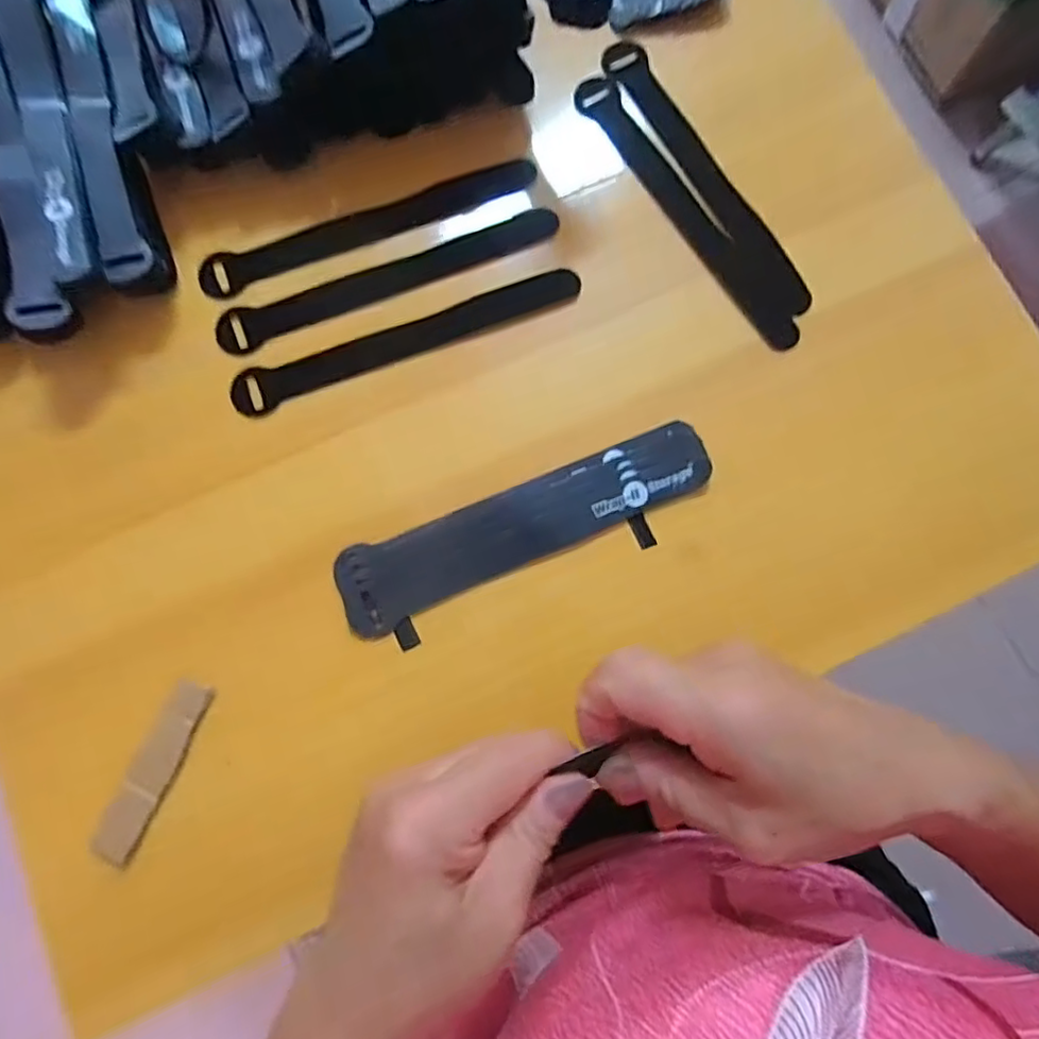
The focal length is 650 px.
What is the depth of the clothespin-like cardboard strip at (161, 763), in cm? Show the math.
Endpoints: (201, 684), (103, 862)
True span ≈ 9.8 cm
Apparent span = sqrt((201 - 103)^2 + (862 - 684)^2) = 203 px
Depth = focal length * true span / apparent span = 650 * 9.8 / 203 = 31.4 cm
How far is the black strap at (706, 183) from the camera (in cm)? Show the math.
Endpoints: (612, 45), (811, 304)
True span ≈ 19.1 cm
Apparent span = sqrt((811 - 612)^2 + (304 - 45)^2) = 327 px
Depth = focal length * true span / apparent span = 650 * 19.1 / 327 = 38.0 cm
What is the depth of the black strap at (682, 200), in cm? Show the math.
Endpoints: (584, 81), (795, 345)
True span ≈ 19.5 cm
Apparent span = sqrt((795 - 584)^2 + (345 - 81)^2) = 338 px
Depth = focal length * true span / apparent span = 650 * 19.5 / 338 = 37.5 cm
